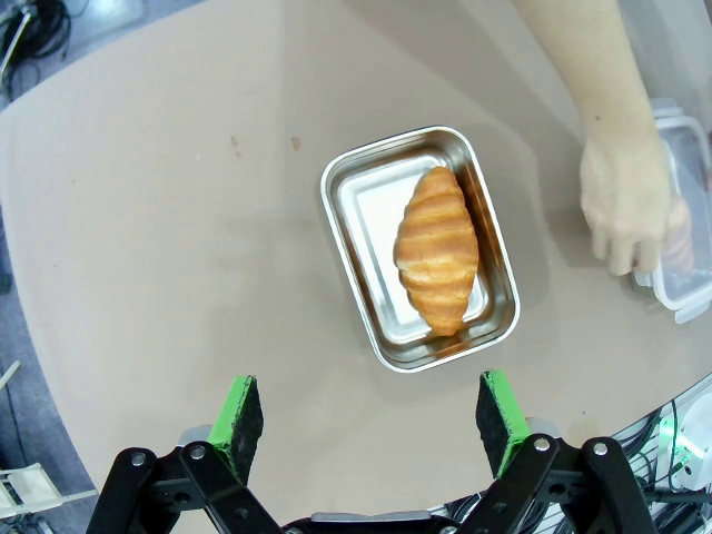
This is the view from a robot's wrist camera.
Query: What's the real length of the container @ 369,183, longest dimension, in inches?
Result: 7.6 in
Query: What's the real length of the bread @ 436,255, longest dimension, in inches?
Result: 5.0 in
Query: In the real world, how wide is the container @ 369,183, in inches?
Result: 5.2 in
